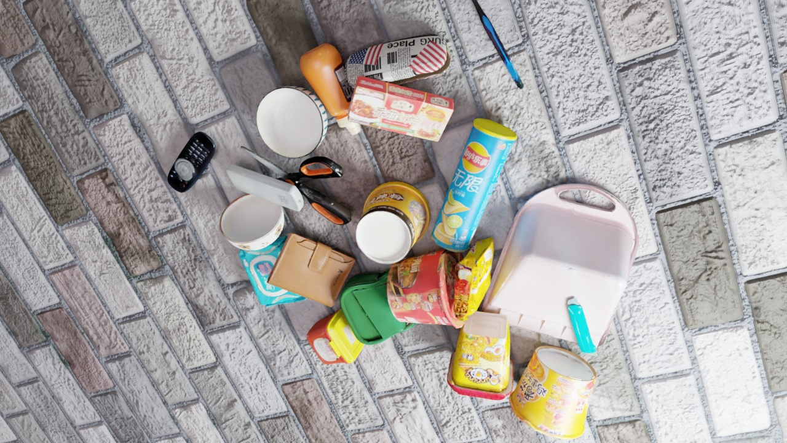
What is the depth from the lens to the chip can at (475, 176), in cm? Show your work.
Opposite edges: (496, 122), (448, 249)
Physical size across the view ≈ 22.0 cm
Size in the image = √((496 - 448)² + (249 - 122)²) = 136 px
Focal length ≈ 560 px
Distance = focal length · physical size / size in the image = 560 · 22.0 / 136 = 90.6 cm
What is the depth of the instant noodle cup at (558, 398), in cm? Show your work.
Opposite edges: (578, 355), (536, 431)
Physical size across the view ≈ 15.2 cm
Size in the image = √((578 - 536)² + (431 - 355)²) = 87 px
Distance = focal length · physical size / size in the image = 560 · 15.2 / 87 = 97.8 cm
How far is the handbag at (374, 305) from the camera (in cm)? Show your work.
Opposite edges: (356, 275), (389, 337)
Physical size across the view ≈ 13.2 cm
Size in the image = √((389 - 356)² + (337 - 275)²) = 70 px
Distance = focal length · physical size / size in the image = 560 · 13.2 / 70 = 105.6 cm
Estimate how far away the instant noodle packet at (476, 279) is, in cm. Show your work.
Opposite edges: (479, 240), (466, 318)
Physical size across the view ≈ 13.2 cm
Size in the image = √((479 - 466)² + (318 - 240)²) = 79 px
Distance = focal length · physical size / size in the image = 560 · 13.2 / 79 = 93.6 cm
